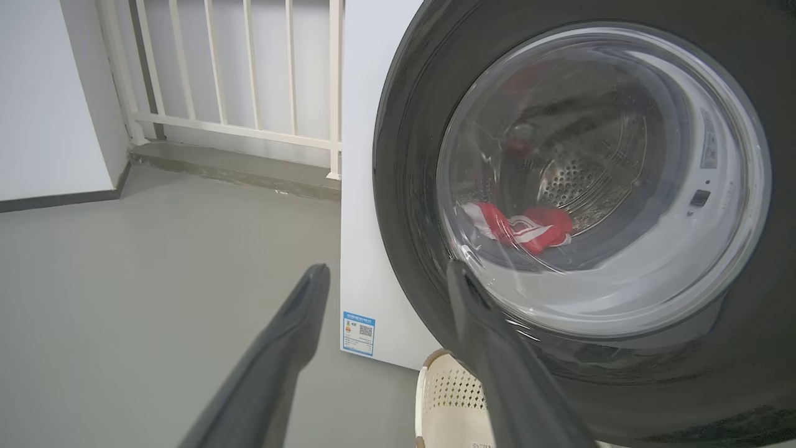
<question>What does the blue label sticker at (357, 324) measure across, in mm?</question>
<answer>~56 millimeters</answer>
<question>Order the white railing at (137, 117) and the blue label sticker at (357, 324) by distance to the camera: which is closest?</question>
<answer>the blue label sticker</answer>
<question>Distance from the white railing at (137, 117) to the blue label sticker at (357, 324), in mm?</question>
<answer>~1293 millimeters</answer>
